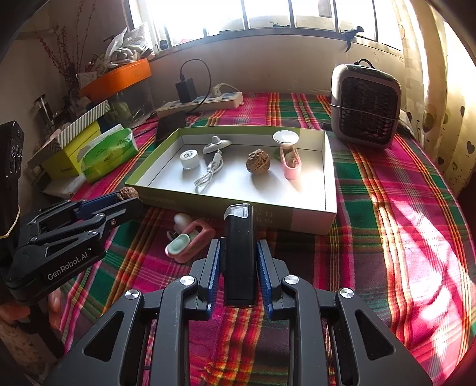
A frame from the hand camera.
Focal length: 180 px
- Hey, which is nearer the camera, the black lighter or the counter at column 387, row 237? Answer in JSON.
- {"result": "black lighter"}
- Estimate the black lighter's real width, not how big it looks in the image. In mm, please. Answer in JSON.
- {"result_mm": 19}
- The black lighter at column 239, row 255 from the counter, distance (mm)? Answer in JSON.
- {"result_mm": 159}
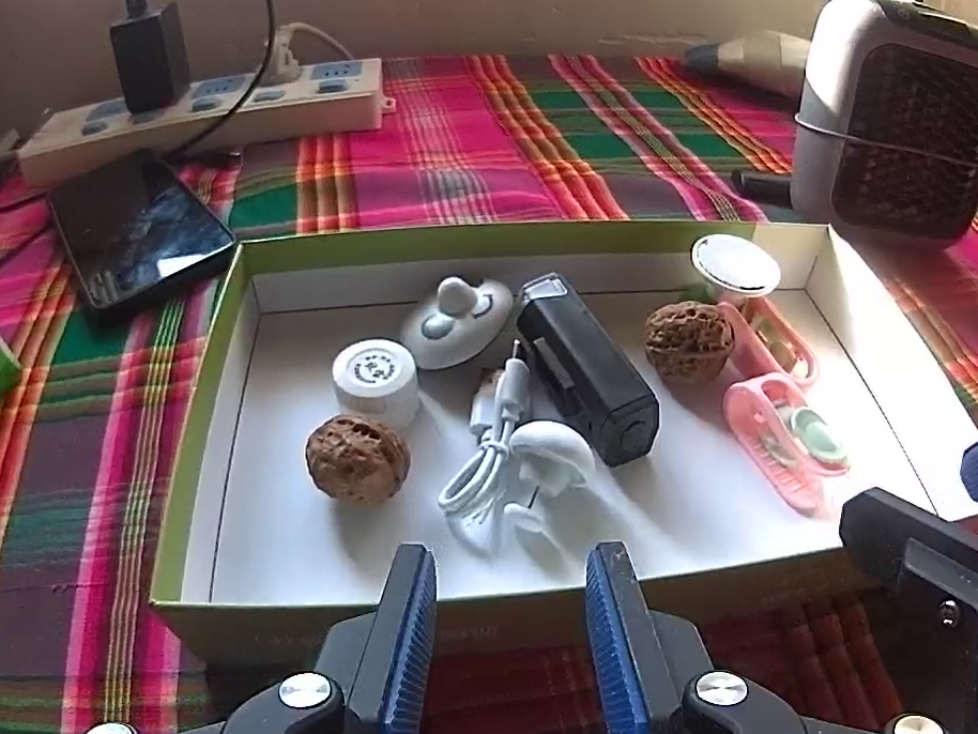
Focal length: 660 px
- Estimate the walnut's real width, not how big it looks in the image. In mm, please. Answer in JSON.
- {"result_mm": 30}
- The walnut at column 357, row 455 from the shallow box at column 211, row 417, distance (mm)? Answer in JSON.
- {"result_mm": 50}
